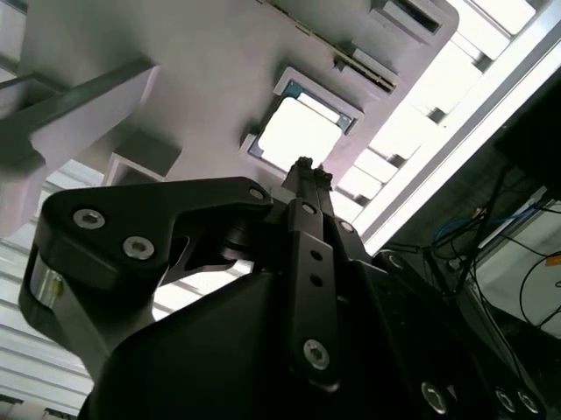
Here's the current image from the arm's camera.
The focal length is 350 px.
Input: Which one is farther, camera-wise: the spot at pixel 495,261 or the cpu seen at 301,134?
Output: spot at pixel 495,261
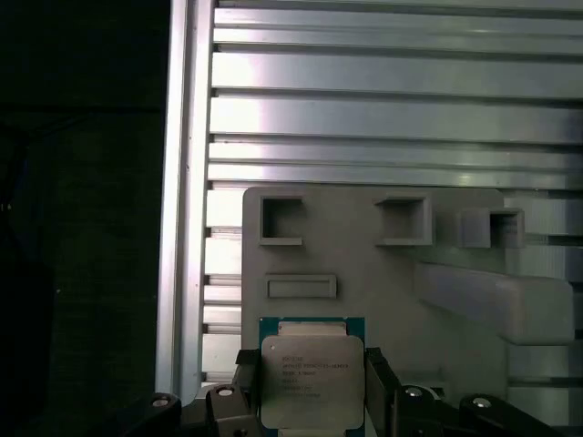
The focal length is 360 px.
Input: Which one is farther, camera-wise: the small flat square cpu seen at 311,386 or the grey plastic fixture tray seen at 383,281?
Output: grey plastic fixture tray
